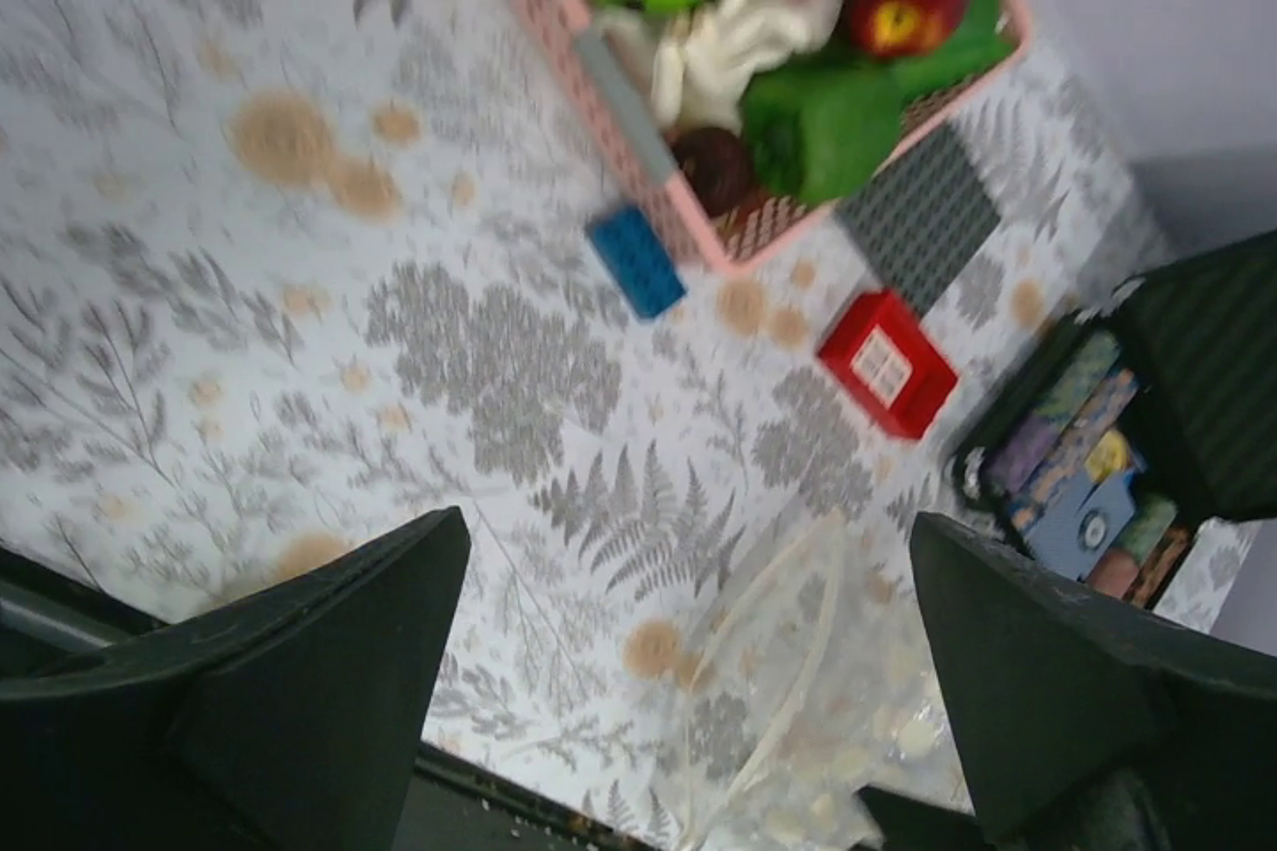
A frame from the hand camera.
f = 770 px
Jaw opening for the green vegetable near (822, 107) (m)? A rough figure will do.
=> 0.09m
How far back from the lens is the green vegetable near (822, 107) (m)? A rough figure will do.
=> 0.39m
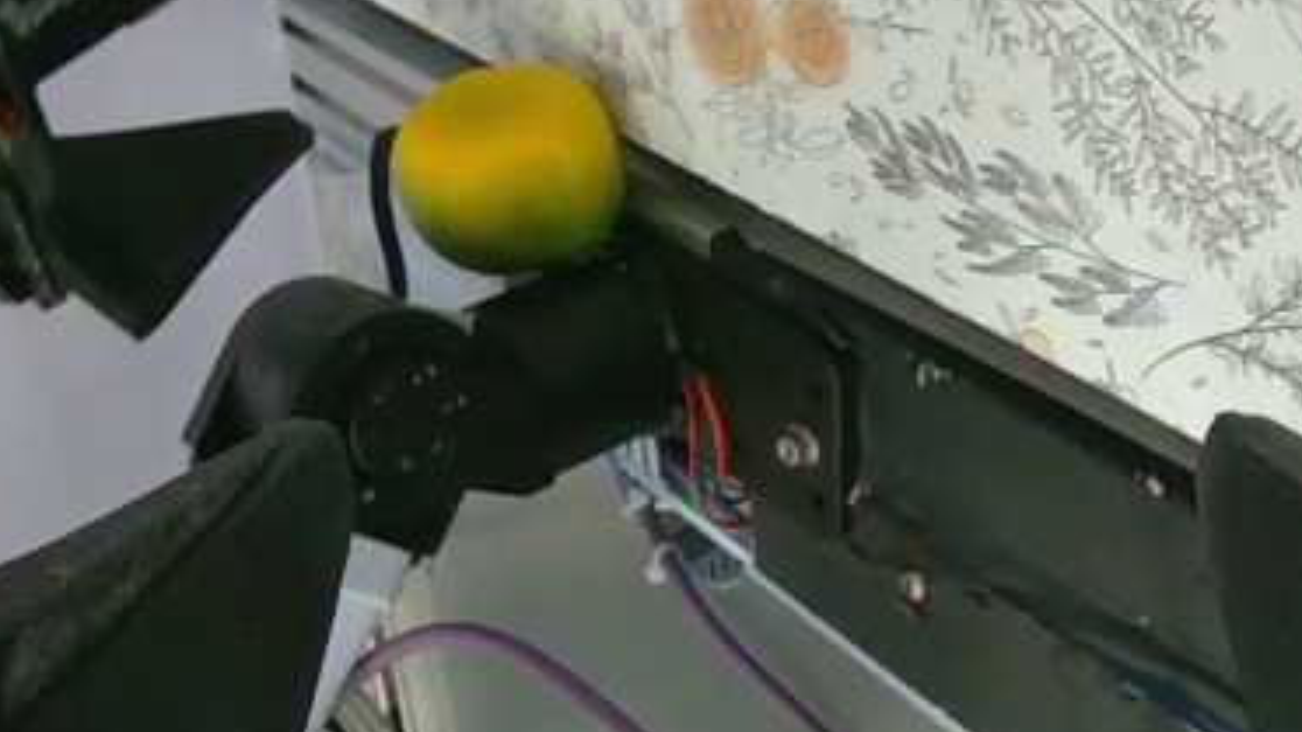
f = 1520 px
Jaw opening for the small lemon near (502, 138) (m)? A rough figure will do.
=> 0.07m
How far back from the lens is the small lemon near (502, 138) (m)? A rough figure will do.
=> 0.48m
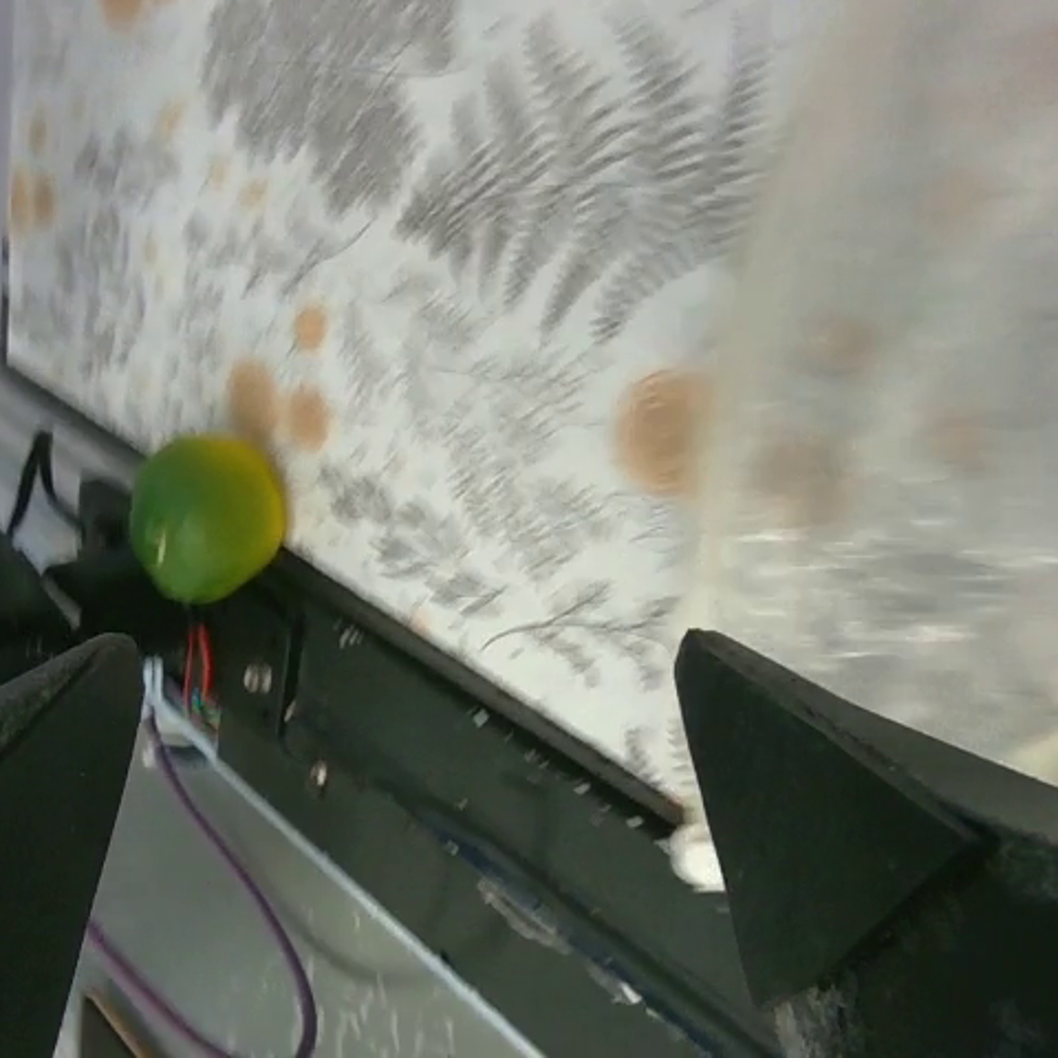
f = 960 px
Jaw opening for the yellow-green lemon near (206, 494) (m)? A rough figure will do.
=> 0.07m
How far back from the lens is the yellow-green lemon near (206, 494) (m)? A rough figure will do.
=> 0.41m
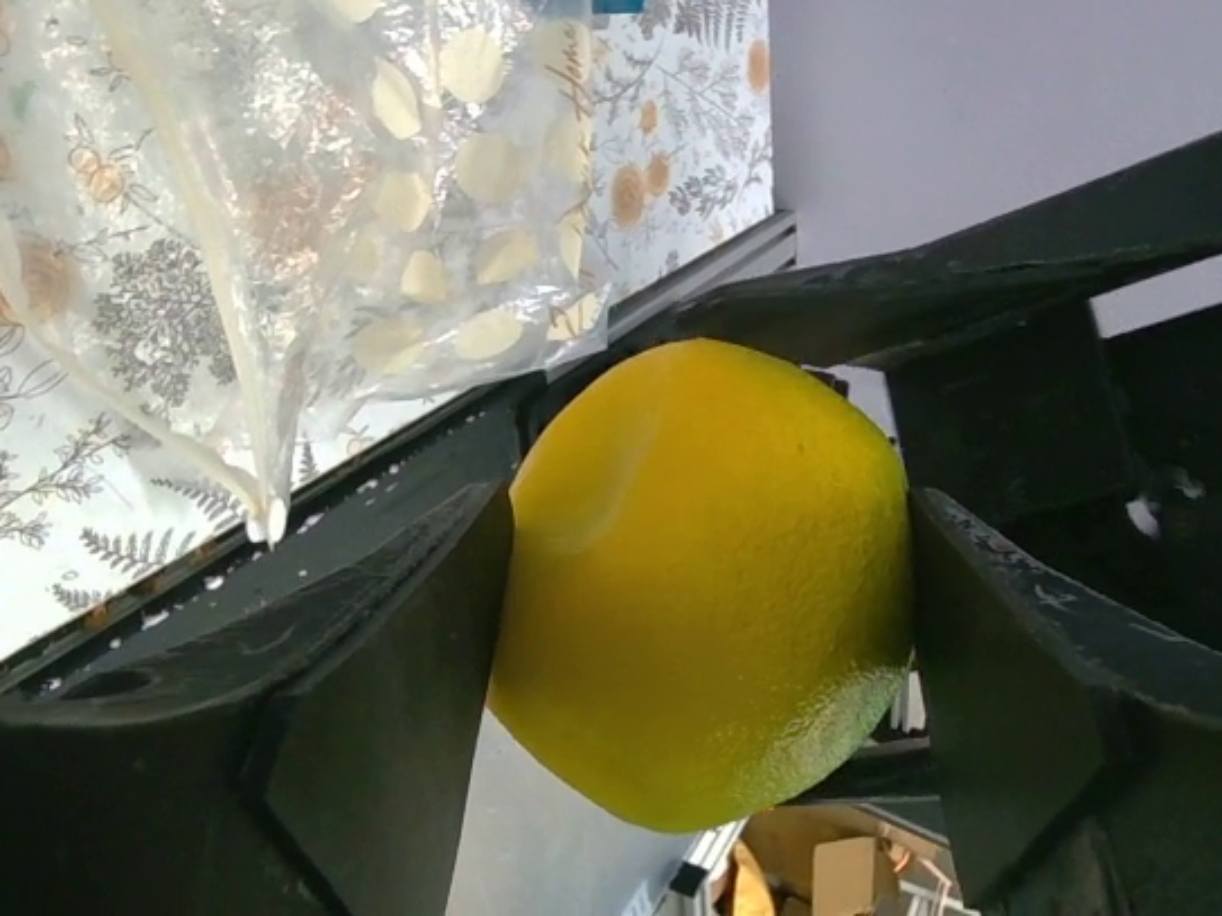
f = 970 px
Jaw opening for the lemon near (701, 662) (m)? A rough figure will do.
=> 0.05m
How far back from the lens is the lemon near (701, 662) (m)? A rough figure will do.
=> 0.12m
